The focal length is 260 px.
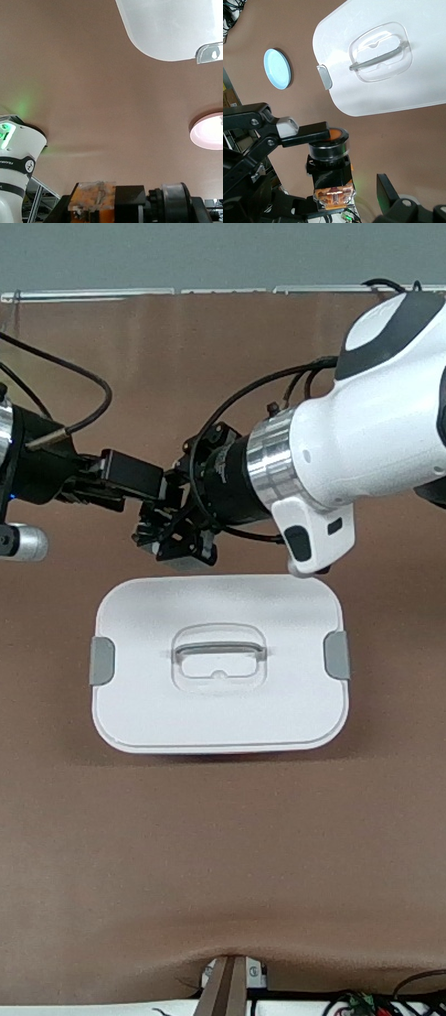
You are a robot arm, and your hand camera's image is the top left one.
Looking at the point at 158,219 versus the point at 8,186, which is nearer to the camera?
the point at 158,219

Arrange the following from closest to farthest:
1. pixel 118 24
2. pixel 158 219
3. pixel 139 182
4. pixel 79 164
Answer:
pixel 158 219 → pixel 118 24 → pixel 79 164 → pixel 139 182

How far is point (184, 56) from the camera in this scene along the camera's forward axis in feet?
1.13

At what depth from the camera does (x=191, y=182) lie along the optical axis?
3.448 ft

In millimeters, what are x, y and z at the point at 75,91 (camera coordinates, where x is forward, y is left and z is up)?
(674, 91, 49)

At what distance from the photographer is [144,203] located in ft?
0.42

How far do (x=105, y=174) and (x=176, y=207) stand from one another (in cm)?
96.4

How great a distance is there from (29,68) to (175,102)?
0.36m

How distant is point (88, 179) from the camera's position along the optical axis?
1.12 m

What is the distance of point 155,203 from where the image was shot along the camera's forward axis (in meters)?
0.13

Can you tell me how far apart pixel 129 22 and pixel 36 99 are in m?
0.47

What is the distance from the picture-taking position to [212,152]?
0.84 meters

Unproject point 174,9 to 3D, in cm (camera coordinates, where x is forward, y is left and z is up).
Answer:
(29.5, -7.4, 12.0)

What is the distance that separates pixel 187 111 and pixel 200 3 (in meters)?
0.43

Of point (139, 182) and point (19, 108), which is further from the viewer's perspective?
point (139, 182)

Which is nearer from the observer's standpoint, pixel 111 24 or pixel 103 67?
pixel 111 24

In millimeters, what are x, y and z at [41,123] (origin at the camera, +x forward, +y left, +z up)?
(813, 210, -38)

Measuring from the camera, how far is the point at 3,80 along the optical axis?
67.2 centimetres

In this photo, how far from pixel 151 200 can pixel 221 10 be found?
249 mm

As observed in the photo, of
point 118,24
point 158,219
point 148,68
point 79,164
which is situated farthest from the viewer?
point 79,164

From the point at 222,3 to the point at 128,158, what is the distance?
28.40 inches

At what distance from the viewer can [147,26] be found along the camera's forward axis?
0.32 meters

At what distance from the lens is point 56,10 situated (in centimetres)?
49.7
